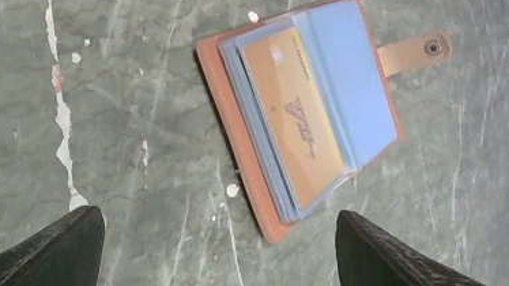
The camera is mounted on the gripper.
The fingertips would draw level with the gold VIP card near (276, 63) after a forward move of 12.8 centimetres.
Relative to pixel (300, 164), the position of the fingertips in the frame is lower.
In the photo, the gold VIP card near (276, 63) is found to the right of the gripper.
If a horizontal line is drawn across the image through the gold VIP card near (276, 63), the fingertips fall below it.
